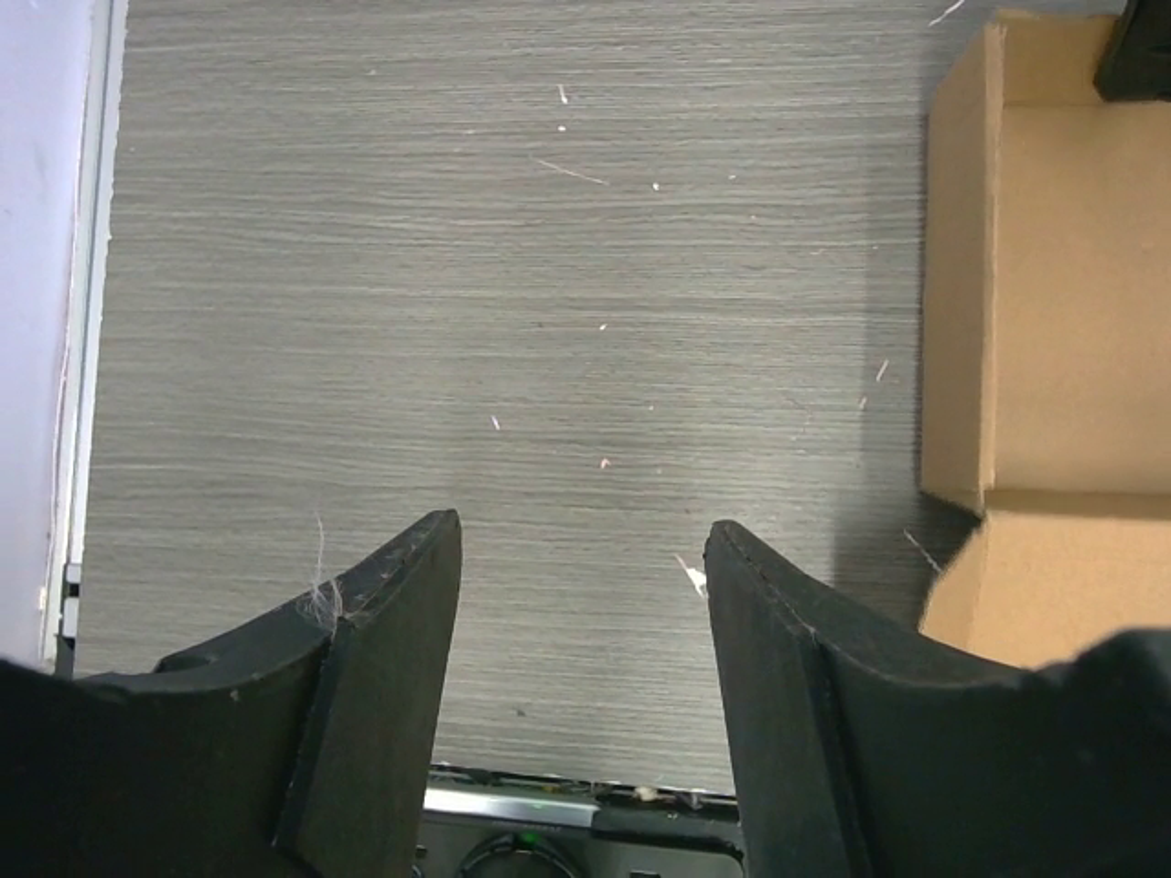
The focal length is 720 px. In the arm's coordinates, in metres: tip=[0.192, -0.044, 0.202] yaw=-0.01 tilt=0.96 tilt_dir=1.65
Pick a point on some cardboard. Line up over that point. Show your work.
Cardboard: pixel (1047, 297)
Going straight down, the gripper lands at: (625, 508)
Error right in the picture ≈ 0.191 m
Error up in the picture ≈ 0.098 m
Picture right, in the arm's axes = (cos(yaw), sin(yaw)) = (cos(-0.01), sin(-0.01)) = (1.000, -0.010)
Picture up, in the arm's axes = (-sin(yaw), cos(yaw)) = (0.010, 1.000)
Move = error right × picture right + error up × picture up = 0.191 × (1.000, -0.010) + 0.098 × (0.010, 1.000) = (0.192, 0.096) m
New position = tip + move = (0.192, -0.044) + (0.192, 0.096) = (0.384, 0.052) m
Distance to move = √(0.192² + 0.096²) = 0.215 m
Lined up already (within 0.02 m)? 0.215 ≥ 0.02, so no
